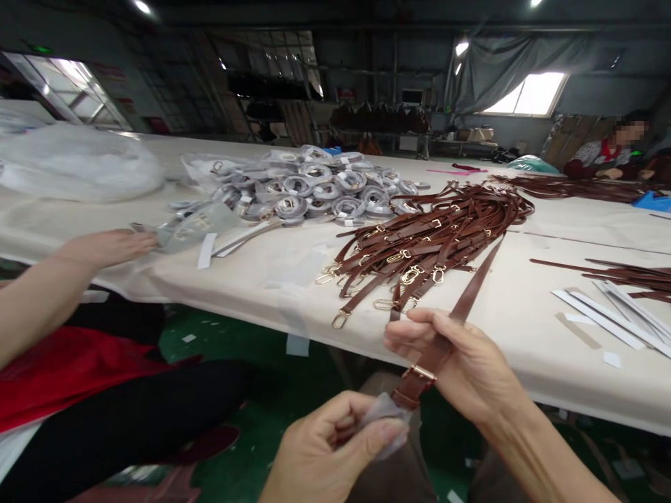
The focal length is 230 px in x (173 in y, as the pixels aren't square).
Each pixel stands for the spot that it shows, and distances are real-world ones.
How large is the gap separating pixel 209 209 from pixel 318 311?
0.509 m

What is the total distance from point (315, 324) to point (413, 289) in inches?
8.50

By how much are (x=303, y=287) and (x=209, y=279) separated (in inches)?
8.76

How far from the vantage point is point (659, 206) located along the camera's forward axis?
23.06 inches

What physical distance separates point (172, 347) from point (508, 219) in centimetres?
161.4

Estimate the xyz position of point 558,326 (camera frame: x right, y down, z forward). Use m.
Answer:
(0.402, 0.191, 0.314)

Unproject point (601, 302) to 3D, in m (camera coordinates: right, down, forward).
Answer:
(0.542, 0.149, 0.324)

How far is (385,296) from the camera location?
0.452 m

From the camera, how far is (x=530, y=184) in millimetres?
1019

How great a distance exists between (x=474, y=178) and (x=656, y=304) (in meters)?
1.236

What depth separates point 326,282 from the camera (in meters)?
0.522

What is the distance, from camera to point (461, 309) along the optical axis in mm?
224

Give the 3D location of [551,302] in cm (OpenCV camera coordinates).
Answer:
(43.6, 14.6, 35.6)

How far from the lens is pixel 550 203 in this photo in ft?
2.442

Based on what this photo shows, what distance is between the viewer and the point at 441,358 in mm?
203

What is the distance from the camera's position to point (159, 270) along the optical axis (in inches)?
26.39

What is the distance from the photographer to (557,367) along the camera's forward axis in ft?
0.896

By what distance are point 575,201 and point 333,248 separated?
3.740 ft
